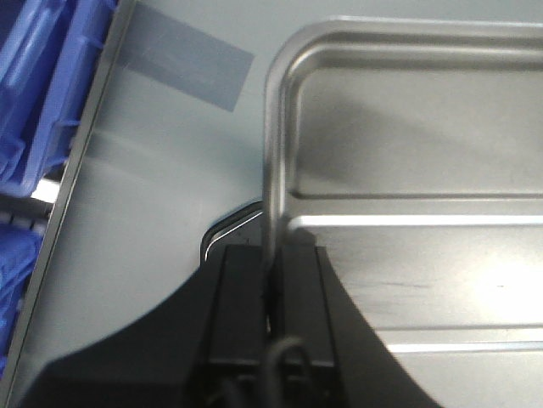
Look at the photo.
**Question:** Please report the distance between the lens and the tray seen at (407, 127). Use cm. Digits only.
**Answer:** 12.4

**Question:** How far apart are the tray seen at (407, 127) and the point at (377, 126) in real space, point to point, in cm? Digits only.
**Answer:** 0.9

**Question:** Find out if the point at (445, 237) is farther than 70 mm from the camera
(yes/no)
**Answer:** Yes

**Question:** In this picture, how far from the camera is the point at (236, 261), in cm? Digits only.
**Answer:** 10.4

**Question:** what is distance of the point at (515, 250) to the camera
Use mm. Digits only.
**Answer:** 132

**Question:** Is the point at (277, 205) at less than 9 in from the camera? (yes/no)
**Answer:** Yes

